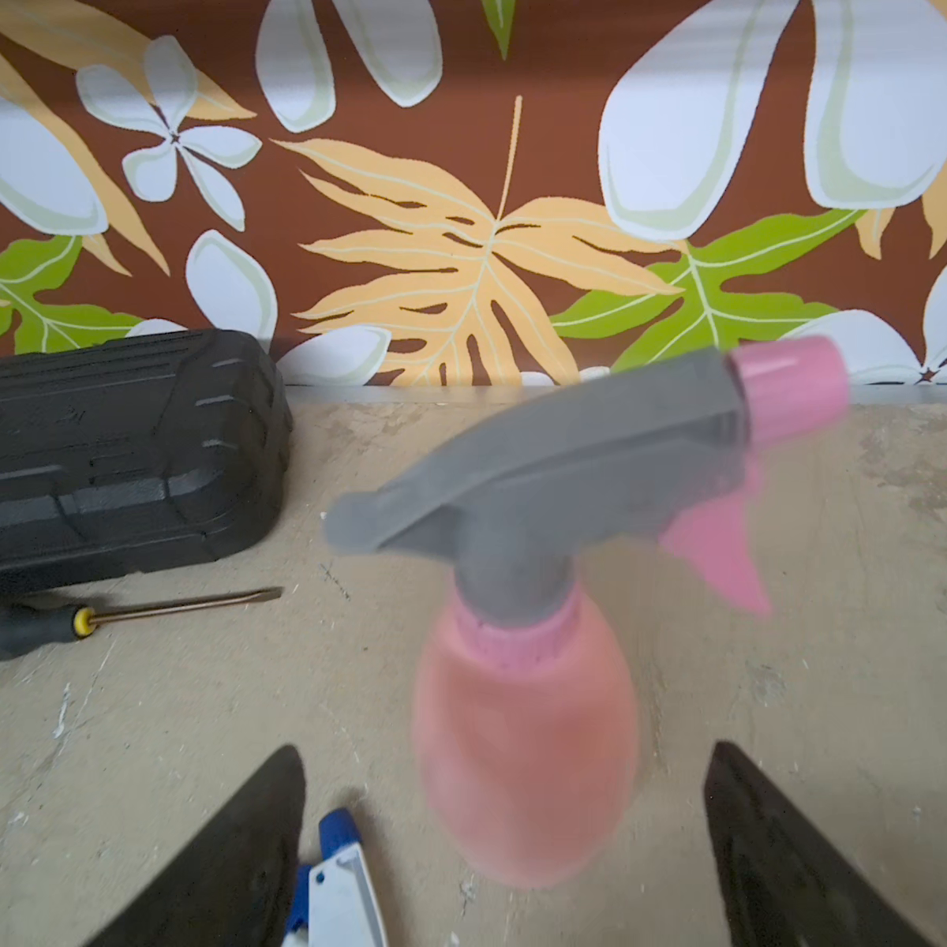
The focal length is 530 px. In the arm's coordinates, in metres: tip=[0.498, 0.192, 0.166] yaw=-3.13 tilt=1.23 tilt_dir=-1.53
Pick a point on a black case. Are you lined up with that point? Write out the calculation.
Black case: at (16, 475)
Spot straight below the gripper: (532, 907)
Gap right in the picture ≈ -0.257 m
Gap up in the picture ≈ 0.155 m
Picture right, in the arm's axes = (cos(yaw), sin(yaw)) = (cos(-3.13), sin(-3.13)) = (-1.000, -0.012)
Picture up, in the arm's axes = (-sin(yaw), cos(yaw)) = (0.012, -1.000)
Move = gap right * picture right + gap up * picture up = -0.257 * (-1.000, -0.012) + 0.155 * (0.012, -1.000) = (0.259, -0.152) m
New position = tip + move = (0.498, 0.192) + (0.259, -0.152) = (0.757, 0.040) m
Distance to move = sqrt(0.259^2 + (-0.152)^2) = 0.300 m
Lined up (within 0.02 m)? 0.300 >= 0.02, so no
